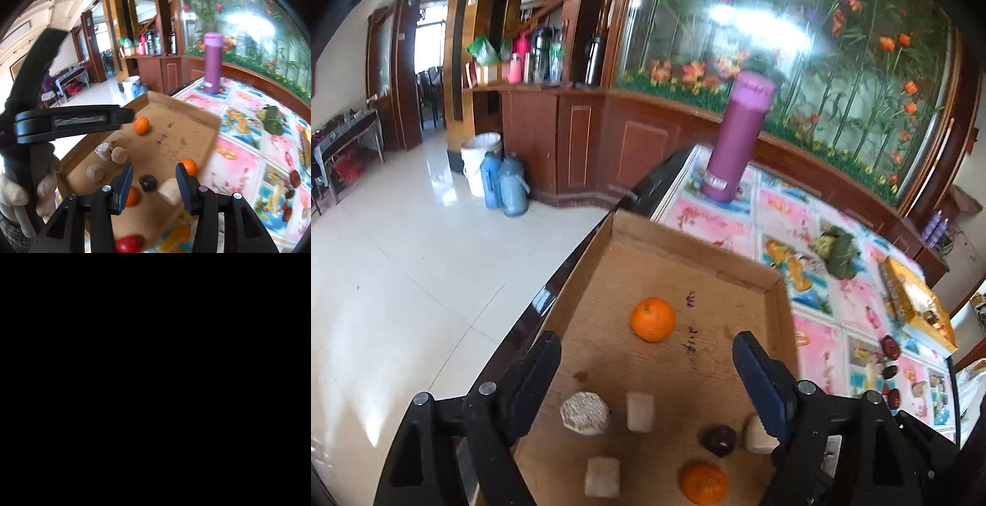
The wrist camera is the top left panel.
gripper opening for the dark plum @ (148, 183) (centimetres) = 2.6
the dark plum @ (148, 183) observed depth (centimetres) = 15.7
